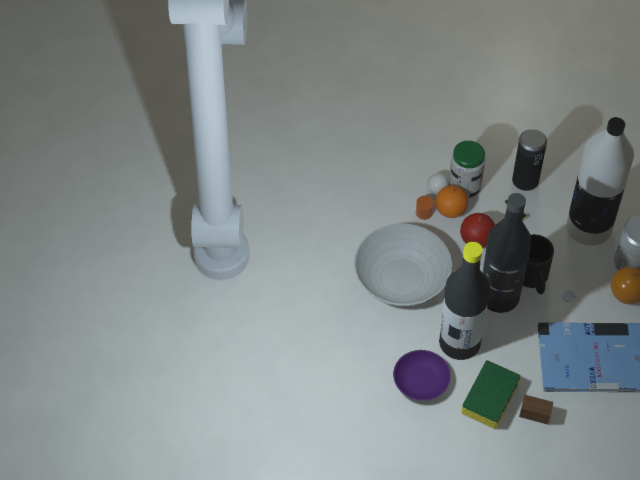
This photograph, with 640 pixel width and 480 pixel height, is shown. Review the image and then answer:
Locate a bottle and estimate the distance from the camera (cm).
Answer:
(507,257), 223.8 cm

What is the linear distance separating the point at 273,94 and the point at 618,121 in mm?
773

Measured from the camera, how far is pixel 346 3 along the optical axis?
284.5cm

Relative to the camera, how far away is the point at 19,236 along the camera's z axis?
8.223 ft

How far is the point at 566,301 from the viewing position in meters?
2.401

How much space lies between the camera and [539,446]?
7.336 ft

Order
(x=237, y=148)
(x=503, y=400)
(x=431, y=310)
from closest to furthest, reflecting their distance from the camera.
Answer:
(x=503, y=400)
(x=431, y=310)
(x=237, y=148)

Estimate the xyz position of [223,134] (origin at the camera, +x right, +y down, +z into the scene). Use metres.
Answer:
(-0.166, -0.181, 2.218)

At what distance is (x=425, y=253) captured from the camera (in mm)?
2446

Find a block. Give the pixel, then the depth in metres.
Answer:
[536, 409], 2.240 metres

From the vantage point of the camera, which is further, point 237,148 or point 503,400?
point 237,148

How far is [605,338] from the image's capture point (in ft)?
7.681

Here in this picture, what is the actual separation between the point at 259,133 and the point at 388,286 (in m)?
0.452

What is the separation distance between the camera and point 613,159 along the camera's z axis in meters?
2.268

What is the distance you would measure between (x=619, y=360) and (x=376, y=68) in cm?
82.8

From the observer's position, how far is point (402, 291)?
241.5 cm

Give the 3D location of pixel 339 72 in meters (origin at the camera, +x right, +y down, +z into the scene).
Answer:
(0.041, -0.354, 2.731)

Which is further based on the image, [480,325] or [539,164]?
[539,164]

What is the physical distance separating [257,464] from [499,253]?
1.818ft
